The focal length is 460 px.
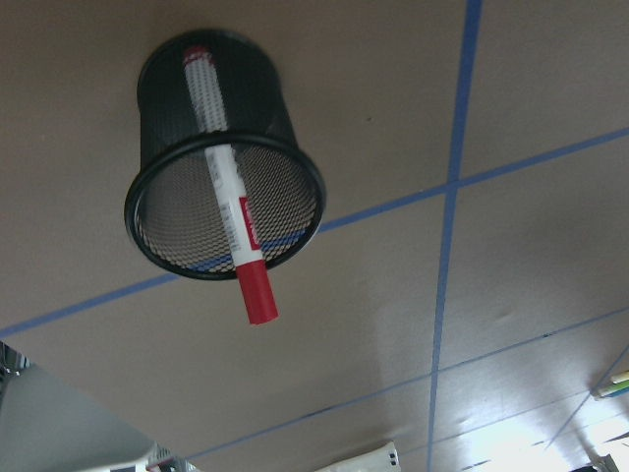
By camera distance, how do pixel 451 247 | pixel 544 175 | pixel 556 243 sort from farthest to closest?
pixel 556 243 > pixel 451 247 > pixel 544 175

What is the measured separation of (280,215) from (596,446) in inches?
73.72

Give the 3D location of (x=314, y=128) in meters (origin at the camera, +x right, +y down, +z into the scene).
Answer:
(0.000, -0.075, 0.314)

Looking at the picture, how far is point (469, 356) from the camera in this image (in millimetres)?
696

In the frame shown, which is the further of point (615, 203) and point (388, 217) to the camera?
point (615, 203)

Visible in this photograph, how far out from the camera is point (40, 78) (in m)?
0.246

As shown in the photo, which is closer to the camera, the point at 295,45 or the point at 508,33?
the point at 295,45

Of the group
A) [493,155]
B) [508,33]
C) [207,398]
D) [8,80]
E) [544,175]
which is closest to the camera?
[8,80]

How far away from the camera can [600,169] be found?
426 millimetres

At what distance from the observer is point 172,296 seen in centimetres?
41.4

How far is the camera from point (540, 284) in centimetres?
57.1

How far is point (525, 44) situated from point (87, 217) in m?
0.324

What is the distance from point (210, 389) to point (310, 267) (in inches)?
9.69

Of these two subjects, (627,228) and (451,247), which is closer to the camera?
(451,247)

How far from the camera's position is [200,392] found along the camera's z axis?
571mm

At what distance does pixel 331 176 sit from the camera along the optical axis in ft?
1.155

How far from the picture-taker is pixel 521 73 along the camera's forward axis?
320mm

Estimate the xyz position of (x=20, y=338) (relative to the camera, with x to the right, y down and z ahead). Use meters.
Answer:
(-0.263, 0.090, 0.406)

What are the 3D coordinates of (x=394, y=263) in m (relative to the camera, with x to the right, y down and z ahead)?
(0.081, 0.025, 0.461)

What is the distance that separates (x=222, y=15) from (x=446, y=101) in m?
0.166

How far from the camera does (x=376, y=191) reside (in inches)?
14.80

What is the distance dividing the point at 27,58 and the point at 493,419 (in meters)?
1.060

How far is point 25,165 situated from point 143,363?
272mm
